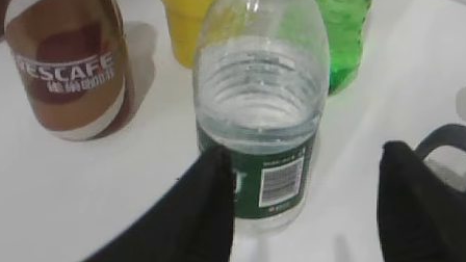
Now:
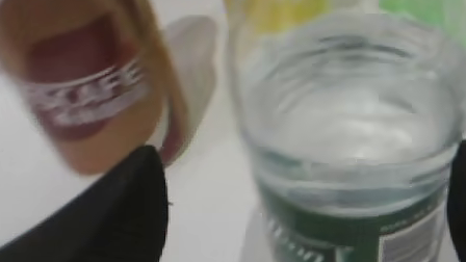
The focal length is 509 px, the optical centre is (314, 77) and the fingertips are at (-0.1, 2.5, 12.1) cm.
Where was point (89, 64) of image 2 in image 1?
[79, 53]
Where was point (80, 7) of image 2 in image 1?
[80, 16]
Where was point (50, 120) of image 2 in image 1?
[46, 87]
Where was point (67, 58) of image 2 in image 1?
[66, 48]
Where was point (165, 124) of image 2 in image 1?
[121, 99]
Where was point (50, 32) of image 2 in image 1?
[58, 30]
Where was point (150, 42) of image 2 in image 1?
[120, 41]
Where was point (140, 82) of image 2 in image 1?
[112, 67]
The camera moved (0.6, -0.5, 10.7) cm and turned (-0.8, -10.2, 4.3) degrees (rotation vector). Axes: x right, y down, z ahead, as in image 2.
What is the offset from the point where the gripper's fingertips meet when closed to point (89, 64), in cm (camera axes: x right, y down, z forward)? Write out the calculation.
Match in image 1: (79, 53)
Lens distortion: small
Corrected for the turn = (79, 53) rotated by (0.8, 10.2, -4.3) degrees = (180, 61)
Shift in x = 180 - 89 = 91 px
Pixels from centre = 180 - 314 = -134 px
Depth = (focal length * move right - pixels from centre * move ahead) / shift = (509 * 0.6 - (-134) * 10.7) / 91 = (305.4 - (-1433.8)) / 91 = 1739.2 / 91 = 19.1 cm
Right of the camera = (x - centre x) * depth / focal length = (89 - 314) * 19.1 / 509 = -8.4 cm
Down from the camera = (y - centre y) * depth / focal length = (64 - 77) * 19.1 / 509 = -0.5 cm
Offset = (right, down, depth) - fingertips = (-8.4, -0.5, 19.1) - (-0.1, 2.5, 12.1) = (-8.3, -3.0, 7.0) cm
Is that point where the fingertips would close? no
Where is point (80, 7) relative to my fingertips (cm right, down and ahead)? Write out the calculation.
Match in image 1: (80, 16)
Lens distortion: small
Corrected for the turn = (80, 16) rotated by (0.8, 10.2, -4.3) degrees = (178, 26)
Shift in x = 178 - 80 = 98 px
Pixels from centre = 178 - 314 = -136 px
Depth = (focal length * move right - pixels from centre * move ahead) / shift = (509 * 0.6 - (-136) * 10.7) / 98 = (305.4 - (-1455.2)) / 98 = 1760.6 / 98 = 18.0 cm
Right of the camera = (x - centre x) * depth / focal length = (80 - 314) * 18.0 / 509 = -8.3 cm
Down from the camera = (y - centre y) * depth / focal length = (7 - 77) * 18.0 / 509 = -2.5 cm
Offset = (right, down, depth) - fingertips = (-8.3, -2.5, 18.0) - (-0.1, 2.5, 12.1) = (-8.2, -5.0, 5.9) cm
Is that point where the fingertips would close? no
